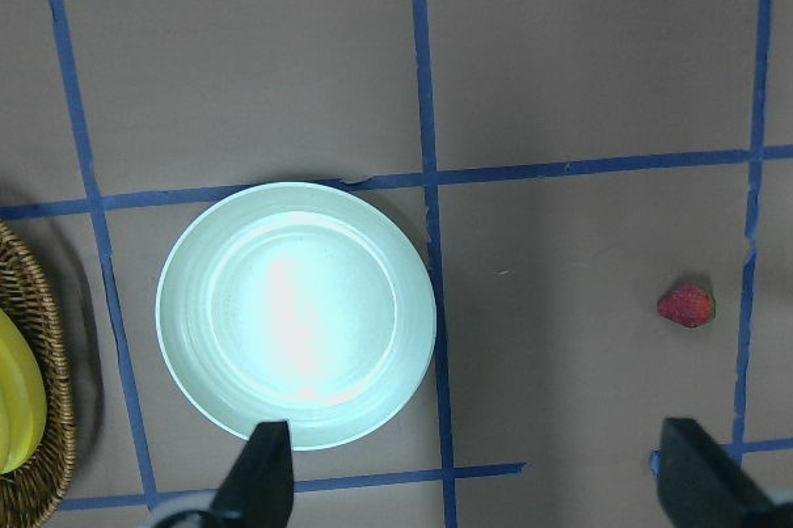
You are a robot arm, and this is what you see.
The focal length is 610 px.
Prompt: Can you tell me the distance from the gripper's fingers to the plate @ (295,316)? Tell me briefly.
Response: Something like 31.4 cm.

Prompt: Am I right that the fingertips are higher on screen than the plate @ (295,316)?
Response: No.

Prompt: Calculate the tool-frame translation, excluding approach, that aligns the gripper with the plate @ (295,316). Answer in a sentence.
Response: Go 11.7 cm to the left and 4.3 cm down.

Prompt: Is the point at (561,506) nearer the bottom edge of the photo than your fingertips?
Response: Yes.

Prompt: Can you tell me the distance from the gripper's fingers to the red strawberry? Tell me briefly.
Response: Something like 33.8 cm.

